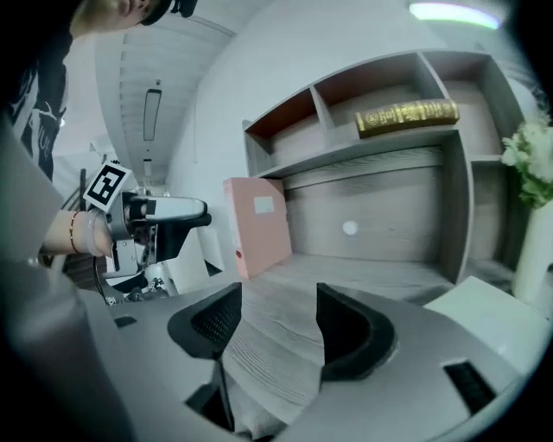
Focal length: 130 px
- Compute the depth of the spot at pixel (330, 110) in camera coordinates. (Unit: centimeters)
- 35.0 centimeters.
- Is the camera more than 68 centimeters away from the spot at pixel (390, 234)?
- no
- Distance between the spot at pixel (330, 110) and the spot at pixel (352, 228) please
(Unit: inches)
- Roughly 16.1 inches.
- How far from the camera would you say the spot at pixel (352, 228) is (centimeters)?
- It's 40.1 centimeters away.
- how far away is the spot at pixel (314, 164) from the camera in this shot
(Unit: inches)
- 14.8 inches, roughly.
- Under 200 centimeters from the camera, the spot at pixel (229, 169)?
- yes
